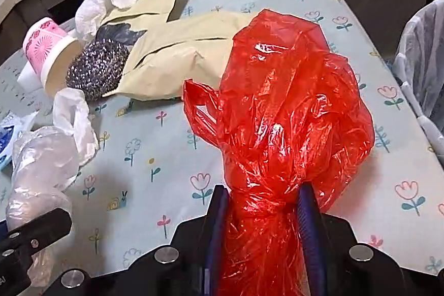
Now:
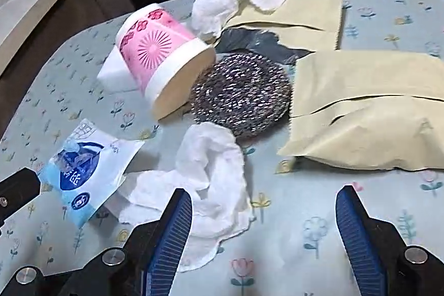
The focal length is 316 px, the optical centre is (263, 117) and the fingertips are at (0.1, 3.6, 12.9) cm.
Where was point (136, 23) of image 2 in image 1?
[33, 33]
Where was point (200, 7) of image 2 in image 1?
[81, 15]
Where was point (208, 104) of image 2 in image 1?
[73, 78]
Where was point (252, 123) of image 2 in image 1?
[97, 83]
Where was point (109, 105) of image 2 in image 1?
[27, 101]
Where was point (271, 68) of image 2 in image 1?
[111, 45]
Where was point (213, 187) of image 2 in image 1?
[75, 132]
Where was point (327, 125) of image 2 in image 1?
[134, 71]
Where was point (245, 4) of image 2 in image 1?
[111, 7]
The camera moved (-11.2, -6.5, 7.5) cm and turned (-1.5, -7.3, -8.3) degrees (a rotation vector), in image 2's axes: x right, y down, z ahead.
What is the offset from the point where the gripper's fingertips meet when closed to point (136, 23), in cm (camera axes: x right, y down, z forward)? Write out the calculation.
Match in image 1: (33, 33)
Lens distortion: too large to triangulate
Depth ≈ 25.6 cm
Right of the camera ≈ -11.4 cm
Down from the camera ≈ -8.4 cm
From the fingertips = (right, down, depth) − fingertips = (-11.4, -8.4, 25.6) − (0.1, 3.6, 12.9) = (-11.5, -12.0, 12.7) cm
Between the fingers? no
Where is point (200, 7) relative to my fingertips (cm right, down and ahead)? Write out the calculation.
Match in image 1: (81, 15)
Lens distortion: too large to triangulate
Depth ≈ 30.0 cm
Right of the camera ≈ -6.3 cm
Down from the camera ≈ -11.1 cm
From the fingertips = (right, down, depth) − fingertips = (-6.3, -11.1, 30.0) − (0.1, 3.6, 12.9) = (-6.4, -14.7, 17.1) cm
Between the fingers? no
